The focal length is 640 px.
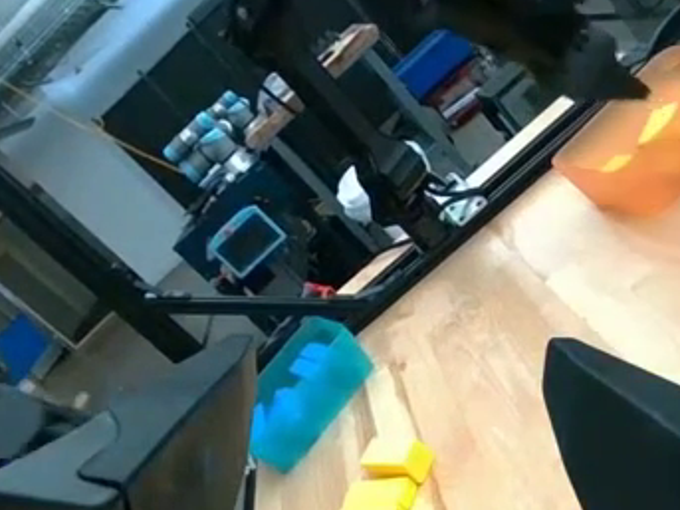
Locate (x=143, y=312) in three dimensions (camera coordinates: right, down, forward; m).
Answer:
(-0.261, 0.076, 0.852)

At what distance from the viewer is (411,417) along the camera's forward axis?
0.652m

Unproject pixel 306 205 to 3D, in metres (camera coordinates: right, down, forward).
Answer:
(-0.166, -0.242, 3.124)

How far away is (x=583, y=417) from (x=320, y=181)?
2.949 meters

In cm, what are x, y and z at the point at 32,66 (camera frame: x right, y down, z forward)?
(-234.7, -143.6, 486.1)

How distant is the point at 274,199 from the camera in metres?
2.933

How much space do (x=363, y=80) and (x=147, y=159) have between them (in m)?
2.601

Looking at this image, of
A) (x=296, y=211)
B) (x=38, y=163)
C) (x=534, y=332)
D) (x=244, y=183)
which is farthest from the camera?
(x=38, y=163)

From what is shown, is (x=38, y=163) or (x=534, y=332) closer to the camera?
(x=534, y=332)

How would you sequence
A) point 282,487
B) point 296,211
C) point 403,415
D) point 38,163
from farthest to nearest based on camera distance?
1. point 38,163
2. point 296,211
3. point 282,487
4. point 403,415

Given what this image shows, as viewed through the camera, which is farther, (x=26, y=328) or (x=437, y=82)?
(x=26, y=328)

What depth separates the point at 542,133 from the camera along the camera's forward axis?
0.878m

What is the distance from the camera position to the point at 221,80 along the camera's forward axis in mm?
4808

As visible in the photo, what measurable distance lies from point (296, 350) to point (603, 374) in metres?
0.777

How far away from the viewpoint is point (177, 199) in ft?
16.883

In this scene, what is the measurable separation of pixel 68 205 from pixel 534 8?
5.152m

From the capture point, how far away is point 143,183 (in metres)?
5.158

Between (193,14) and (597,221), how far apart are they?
190.63 inches

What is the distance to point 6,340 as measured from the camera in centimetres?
420.4

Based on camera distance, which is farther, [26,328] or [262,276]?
[26,328]

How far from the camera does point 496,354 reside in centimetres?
62.6

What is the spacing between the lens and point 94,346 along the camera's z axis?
16.275 ft

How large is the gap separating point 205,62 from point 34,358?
2.412 metres
